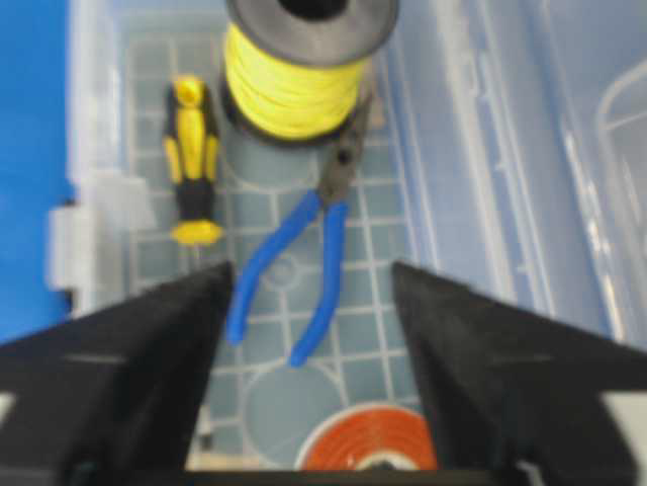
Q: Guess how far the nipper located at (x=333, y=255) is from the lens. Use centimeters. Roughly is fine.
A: ~34 cm
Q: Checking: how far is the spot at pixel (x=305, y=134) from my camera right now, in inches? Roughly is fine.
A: ~14 in
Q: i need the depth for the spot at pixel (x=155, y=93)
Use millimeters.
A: ~378 mm
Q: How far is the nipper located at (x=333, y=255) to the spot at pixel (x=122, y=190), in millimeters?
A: ~109 mm
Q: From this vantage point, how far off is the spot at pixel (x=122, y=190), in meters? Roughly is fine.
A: ~0.31 m
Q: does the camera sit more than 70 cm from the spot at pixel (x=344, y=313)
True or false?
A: False
